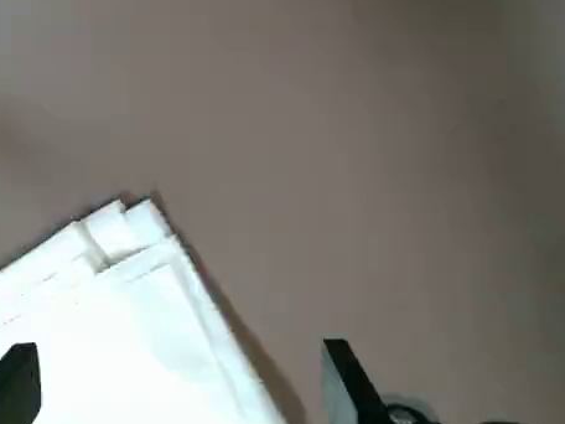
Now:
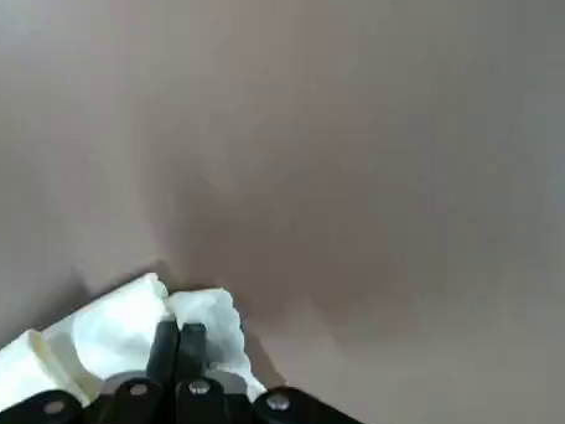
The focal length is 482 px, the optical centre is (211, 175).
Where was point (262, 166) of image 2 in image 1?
[160, 156]
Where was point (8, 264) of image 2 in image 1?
[55, 197]
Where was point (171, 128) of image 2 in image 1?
[124, 140]
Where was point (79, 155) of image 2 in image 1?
[86, 151]
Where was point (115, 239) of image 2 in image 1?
[102, 186]
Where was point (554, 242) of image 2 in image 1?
[264, 184]
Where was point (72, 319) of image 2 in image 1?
[85, 218]
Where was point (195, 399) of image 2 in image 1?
on the gripper
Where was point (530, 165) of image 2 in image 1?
[256, 156]
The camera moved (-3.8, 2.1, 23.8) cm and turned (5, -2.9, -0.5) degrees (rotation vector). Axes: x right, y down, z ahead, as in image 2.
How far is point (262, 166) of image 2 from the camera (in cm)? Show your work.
Same point in image 1: (160, 156)
Lens distortion: small
Corrected for the turn = (160, 156) rotated by (-5, 2.9, 0.5) degrees = (185, 198)
Parallax in x = 185 - 262 = -77 px
Pixels from centre = 185 - 211 = -26 px
Depth = (focal length * move right - pixels from centre * move ahead) / parallax = (482 * (-3.8) - (-26) * 23.8) / (-77) = (-1831.6 - (-618.8)) / (-77) = -1212.8 / (-77) = 15.8 cm
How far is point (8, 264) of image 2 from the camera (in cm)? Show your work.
Same point in image 1: (55, 197)
Lens distortion: small
Corrected for the turn = (55, 197) rotated by (-5, 2.9, 0.5) degrees = (80, 238)
Parallax in x = 80 - 8 = 72 px
Pixels from centre = 80 - 211 = -131 px
Depth = (focal length * move right - pixels from centre * move ahead) / parallax = (482 * (-3.8) - (-131) * 23.8) / 72 = (-1831.6 - (-3117.8)) / 72 = 1286.2 / 72 = 17.9 cm
